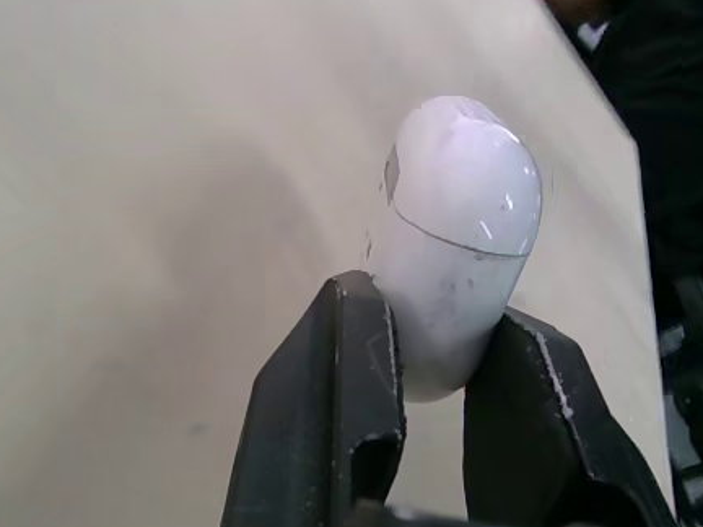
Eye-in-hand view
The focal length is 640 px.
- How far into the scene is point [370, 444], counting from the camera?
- 6.0 centimeters
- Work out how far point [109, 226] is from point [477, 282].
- 7.2 centimeters
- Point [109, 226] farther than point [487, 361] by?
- 3.3 centimeters
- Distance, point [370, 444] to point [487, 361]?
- 3.0 centimeters
